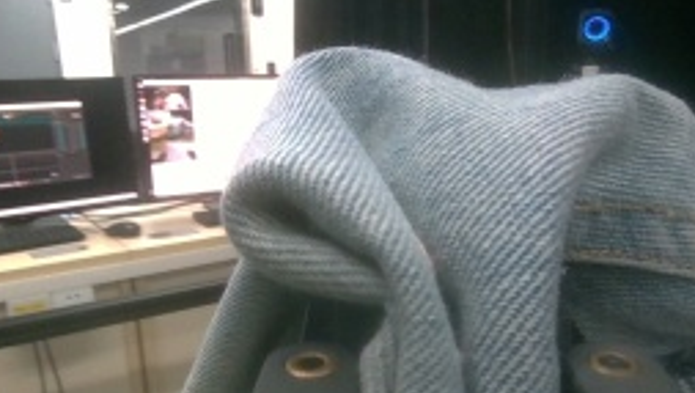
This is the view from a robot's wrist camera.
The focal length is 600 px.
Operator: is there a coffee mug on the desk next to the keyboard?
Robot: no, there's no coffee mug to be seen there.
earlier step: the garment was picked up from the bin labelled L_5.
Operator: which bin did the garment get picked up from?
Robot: bin L_5
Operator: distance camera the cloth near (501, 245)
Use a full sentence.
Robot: The cloth near (501, 245) lies at roughly 0.07 meters from the camera.
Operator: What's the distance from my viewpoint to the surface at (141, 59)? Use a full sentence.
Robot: The estimated depth of the surface at (141, 59) from the camera is 4.43 meters.
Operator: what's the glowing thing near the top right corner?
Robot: it's a round blue ring of light against a dark background.
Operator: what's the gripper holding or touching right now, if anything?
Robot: it looks like it's holding a piece of light blue denim fabric.
